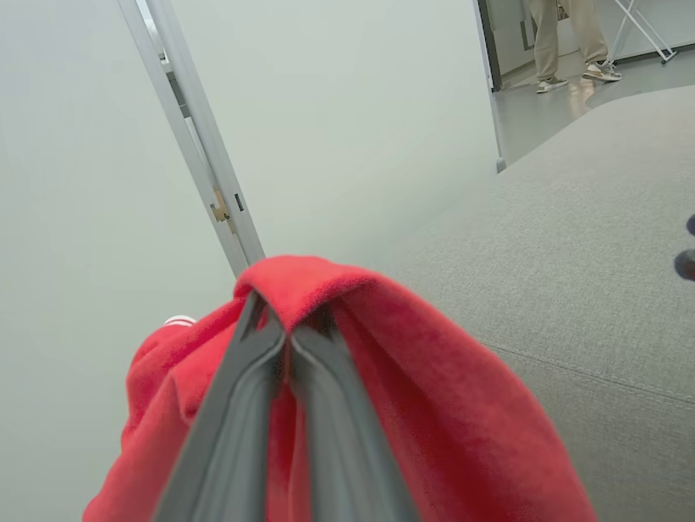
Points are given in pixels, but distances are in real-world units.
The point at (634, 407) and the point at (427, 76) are 100.0 centimetres apart.
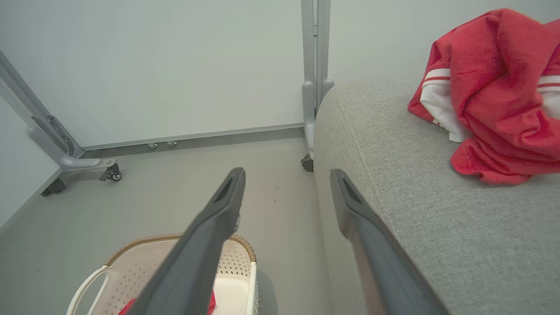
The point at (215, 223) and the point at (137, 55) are 79.6 centimetres apart.
